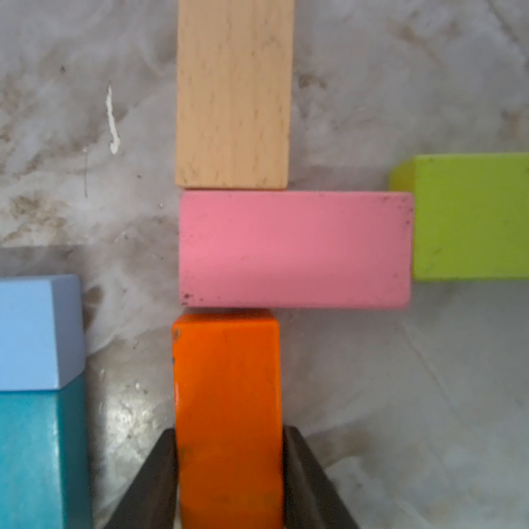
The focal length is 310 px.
Query: Follow the gripper's pointing line: does it get within 50 millimetres of the plain wooden bar at pixel column 235, row 37? True or false?
Result: False.
Query: what's the side-to-side gap from the fingers to the short pink block at pixel column 271, row 248
Result: 10 millimetres to the right.
Query: Before grasping, in my camera's picture, do I need to go up or down to point straight at the short pink block at pixel column 271, row 248?
Result: Up.
Query: If the gripper moves 60 millimetres in the direction it points, is it still short of the plain wooden bar at pixel column 235, row 37, or not? True or false?
Result: False.
Query: Shift the hand to face the lime-green block at pixel column 514, row 214: how much over and up or down?
Result: 71 millimetres to the right / 65 millimetres up.
Query: Give the depth of the short pink block at pixel column 271, row 248 relative to the camera.
Result: About 79 millimetres.
Query: Report the distance the lime-green block at pixel column 514, row 214 lies ahead of the fingertips along the gripper's heading.
Result: About 13 millimetres.
